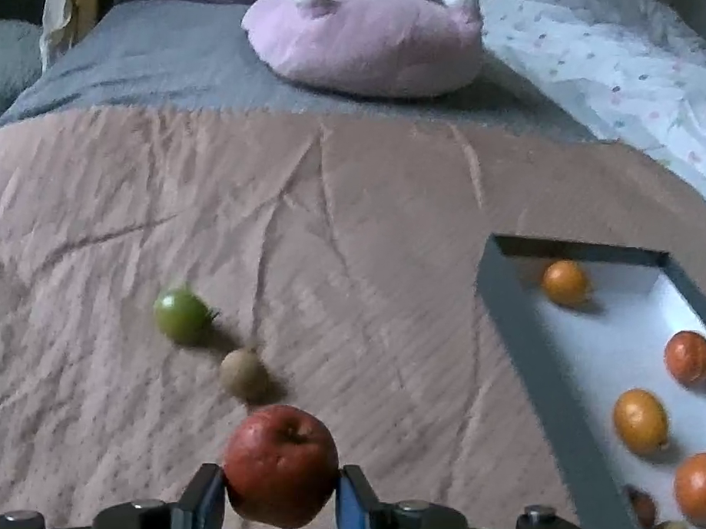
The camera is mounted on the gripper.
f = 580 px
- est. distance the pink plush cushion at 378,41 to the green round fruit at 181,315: 47 centimetres
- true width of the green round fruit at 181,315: 3 centimetres
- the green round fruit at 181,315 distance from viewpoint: 33 centimetres
